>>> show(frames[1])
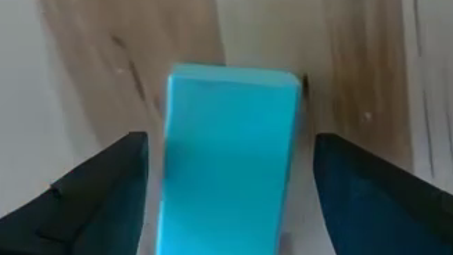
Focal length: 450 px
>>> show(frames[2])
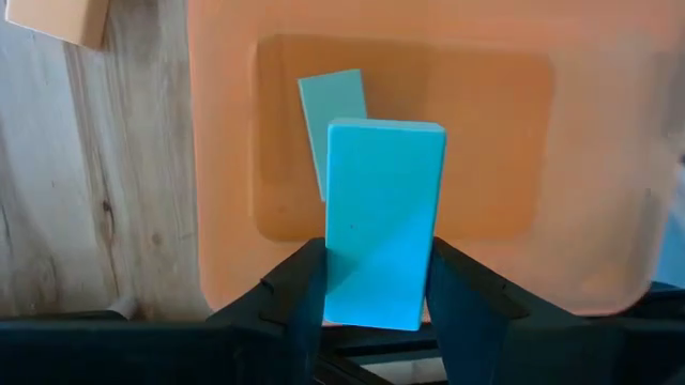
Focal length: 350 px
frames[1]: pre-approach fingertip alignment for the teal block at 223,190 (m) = left by 0.004; down by 0.003
